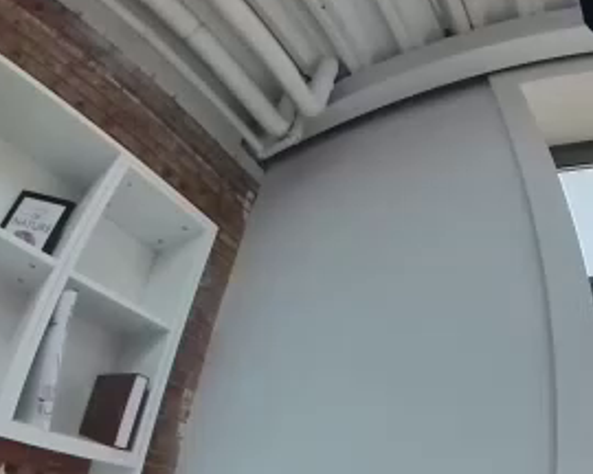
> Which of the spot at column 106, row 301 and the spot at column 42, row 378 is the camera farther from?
The spot at column 106, row 301.
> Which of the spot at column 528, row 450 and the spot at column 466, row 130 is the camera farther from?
The spot at column 466, row 130.
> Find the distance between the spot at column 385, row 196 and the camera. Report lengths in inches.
44.9 inches.
